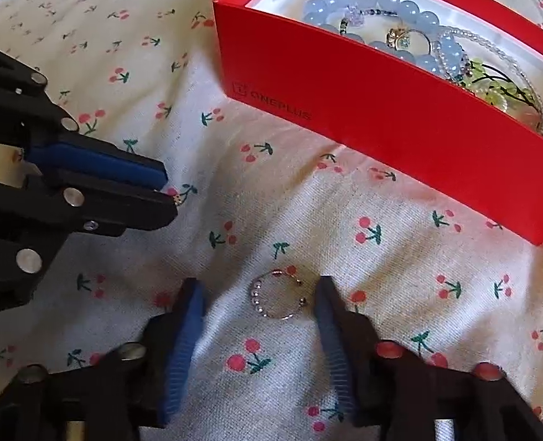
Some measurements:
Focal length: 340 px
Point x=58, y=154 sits 9.9 cm from the camera.
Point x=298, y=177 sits 13.6 cm from the camera.
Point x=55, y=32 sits 19.1 cm from the camera.
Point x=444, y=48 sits 12.5 cm from the camera.
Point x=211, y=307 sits 11.5 cm from the camera.
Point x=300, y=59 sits 11.8 cm from the camera.
